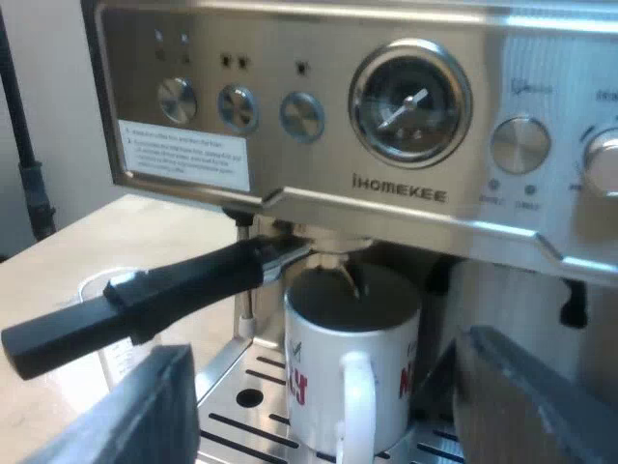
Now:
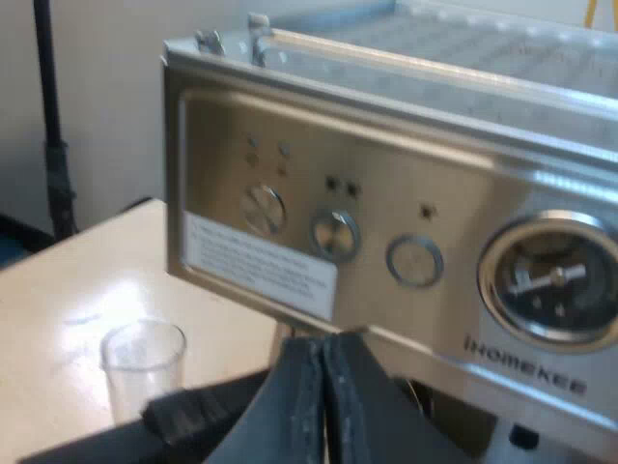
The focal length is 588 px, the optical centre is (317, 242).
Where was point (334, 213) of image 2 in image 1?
[233, 88]
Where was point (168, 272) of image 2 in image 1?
[114, 183]
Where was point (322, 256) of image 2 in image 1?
[232, 132]
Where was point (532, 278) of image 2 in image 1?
[392, 111]
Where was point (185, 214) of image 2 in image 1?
[118, 122]
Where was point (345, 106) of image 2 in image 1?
out of view
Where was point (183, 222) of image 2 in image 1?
[118, 131]
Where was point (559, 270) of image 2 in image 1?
[409, 98]
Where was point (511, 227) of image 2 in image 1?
[366, 65]
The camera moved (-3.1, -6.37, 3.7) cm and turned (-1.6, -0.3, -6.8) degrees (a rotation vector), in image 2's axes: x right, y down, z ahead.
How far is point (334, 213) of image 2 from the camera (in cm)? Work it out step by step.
Match in image 1: (233, 88)
Lens distortion: small
Without the rotation = (233, 88) rotated by (1.6, 0.3, 6.8) degrees = (255, 62)
Parallax in y = 62 - 213 = -151 px
Pixels from centre = 62 - 242 = -180 px
Depth = (focal length * move down - pixels from centre * move ahead) / parallax = (588 * (-6.37) - (-180) * 3.7) / (-151) = (-3745.56 - (-666)) / (-151) = -3079.56 / (-151) = 20.4 cm
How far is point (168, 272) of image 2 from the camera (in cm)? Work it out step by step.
Match in image 1: (114, 183)
Lens distortion: small
Without the rotation = (114, 183) rotated by (1.6, 0.3, 6.8) degrees = (126, 143)
Parallax in y = 143 - 272 = -129 px
Pixels from centre = 143 - 242 = -99 px
Depth = (focal length * move down - pixels from centre * move ahead) / parallax = (588 * (-6.37) - (-99) * 3.7) / (-129) = (-3745.56 - (-366.3)) / (-129) = -3379.26 / (-129) = 26.2 cm
